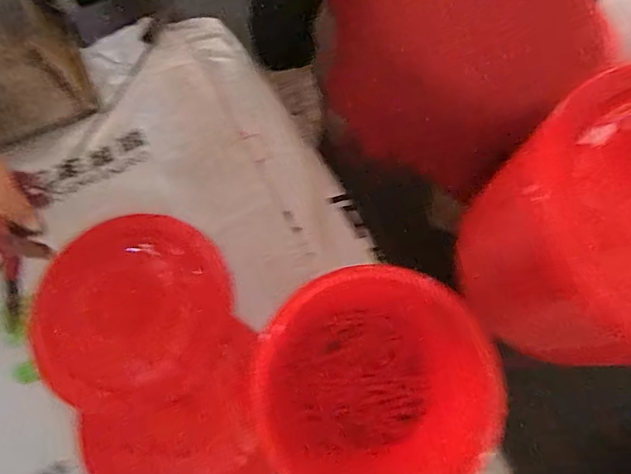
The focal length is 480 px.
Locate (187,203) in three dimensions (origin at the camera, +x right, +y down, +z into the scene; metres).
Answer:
(-0.174, -0.046, 0.648)

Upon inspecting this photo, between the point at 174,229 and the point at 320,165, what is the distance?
0.726 ft

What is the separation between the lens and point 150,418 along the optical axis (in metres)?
0.585

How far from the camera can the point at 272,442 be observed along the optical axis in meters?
0.406

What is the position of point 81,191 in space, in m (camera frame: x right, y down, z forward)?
(-0.316, -0.061, 0.646)

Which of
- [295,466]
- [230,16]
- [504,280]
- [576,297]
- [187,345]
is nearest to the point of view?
[295,466]

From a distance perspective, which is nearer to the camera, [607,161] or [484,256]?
[607,161]

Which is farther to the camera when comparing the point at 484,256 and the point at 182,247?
the point at 182,247

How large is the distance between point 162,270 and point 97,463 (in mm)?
240

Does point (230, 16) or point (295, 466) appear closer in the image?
point (295, 466)

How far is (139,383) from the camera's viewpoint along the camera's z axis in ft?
1.953

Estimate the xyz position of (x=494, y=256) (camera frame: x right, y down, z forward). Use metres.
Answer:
(0.210, 0.023, 0.559)

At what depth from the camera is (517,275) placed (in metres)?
0.536

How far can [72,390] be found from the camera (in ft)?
1.871

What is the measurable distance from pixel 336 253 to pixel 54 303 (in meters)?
0.363

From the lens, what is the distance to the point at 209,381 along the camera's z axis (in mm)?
603

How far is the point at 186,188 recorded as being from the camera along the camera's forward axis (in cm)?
65.2

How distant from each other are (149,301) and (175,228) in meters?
0.102

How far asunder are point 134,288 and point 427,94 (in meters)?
0.489

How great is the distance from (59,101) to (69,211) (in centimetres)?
15.1

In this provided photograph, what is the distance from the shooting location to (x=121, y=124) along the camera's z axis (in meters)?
0.669

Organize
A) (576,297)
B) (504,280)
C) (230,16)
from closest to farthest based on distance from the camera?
(576,297)
(504,280)
(230,16)

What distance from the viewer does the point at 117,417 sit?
575 millimetres
